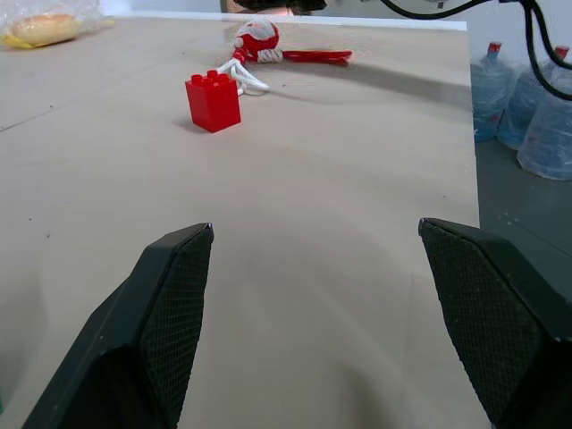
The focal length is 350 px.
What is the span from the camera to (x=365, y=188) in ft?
0.764

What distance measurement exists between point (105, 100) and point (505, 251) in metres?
0.417

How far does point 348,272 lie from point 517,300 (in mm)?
113

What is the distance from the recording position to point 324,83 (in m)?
0.402

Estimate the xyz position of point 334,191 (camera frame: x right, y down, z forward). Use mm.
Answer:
(31, -15, 229)

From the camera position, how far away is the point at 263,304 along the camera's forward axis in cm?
15.8

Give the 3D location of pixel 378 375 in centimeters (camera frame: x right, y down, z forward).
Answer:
(3.5, 6.2, 13.3)

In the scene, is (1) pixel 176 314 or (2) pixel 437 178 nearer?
(1) pixel 176 314

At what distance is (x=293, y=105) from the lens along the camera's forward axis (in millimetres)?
353

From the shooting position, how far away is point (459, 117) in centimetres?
32.8

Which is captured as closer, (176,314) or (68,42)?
(176,314)

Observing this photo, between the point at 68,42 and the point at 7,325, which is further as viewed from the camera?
the point at 68,42

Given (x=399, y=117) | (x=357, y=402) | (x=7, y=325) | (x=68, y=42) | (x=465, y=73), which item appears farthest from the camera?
(x=68, y=42)

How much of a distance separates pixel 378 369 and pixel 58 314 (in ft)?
0.478

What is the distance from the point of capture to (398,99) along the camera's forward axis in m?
0.362

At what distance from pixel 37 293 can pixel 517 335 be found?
0.200 m

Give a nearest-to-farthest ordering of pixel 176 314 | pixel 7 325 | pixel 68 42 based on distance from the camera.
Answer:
pixel 176 314, pixel 7 325, pixel 68 42

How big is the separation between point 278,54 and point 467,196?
0.339 meters

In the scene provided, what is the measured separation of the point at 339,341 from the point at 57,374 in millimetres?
109

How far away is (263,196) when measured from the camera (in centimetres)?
22.8

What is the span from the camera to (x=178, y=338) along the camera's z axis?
7.2 centimetres

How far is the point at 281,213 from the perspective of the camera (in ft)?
0.700

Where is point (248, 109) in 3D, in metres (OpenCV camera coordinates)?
(-0.038, -0.104, 0.347)
